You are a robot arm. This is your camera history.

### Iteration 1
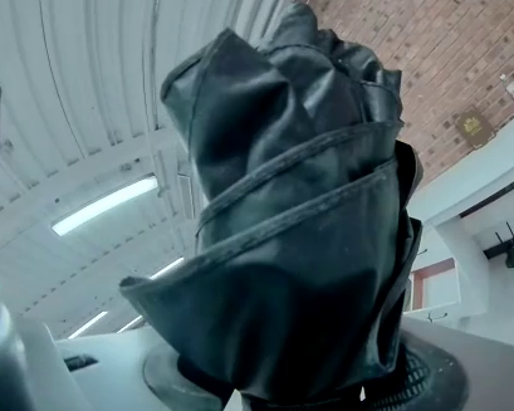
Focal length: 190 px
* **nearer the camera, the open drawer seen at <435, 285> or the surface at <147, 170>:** the open drawer seen at <435, 285>

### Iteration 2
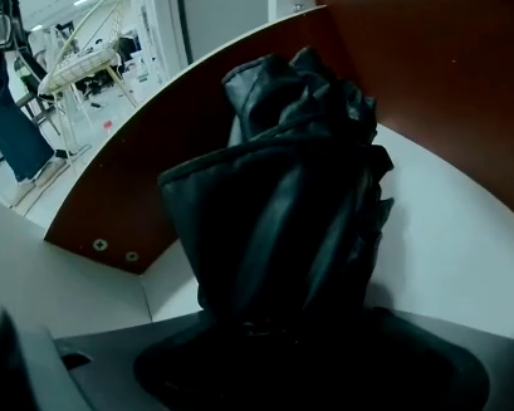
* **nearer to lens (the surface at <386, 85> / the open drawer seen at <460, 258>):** the open drawer seen at <460, 258>
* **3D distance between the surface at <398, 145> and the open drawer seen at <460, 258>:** 0.106 meters
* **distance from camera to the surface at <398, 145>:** 0.132 meters
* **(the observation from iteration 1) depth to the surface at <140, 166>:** 2.249 meters
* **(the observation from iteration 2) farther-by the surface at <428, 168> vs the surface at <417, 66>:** 0.031 meters
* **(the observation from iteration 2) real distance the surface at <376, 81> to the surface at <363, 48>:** 0.028 meters
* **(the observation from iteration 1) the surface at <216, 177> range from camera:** 0.075 meters
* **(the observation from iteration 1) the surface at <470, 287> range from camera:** 0.537 meters
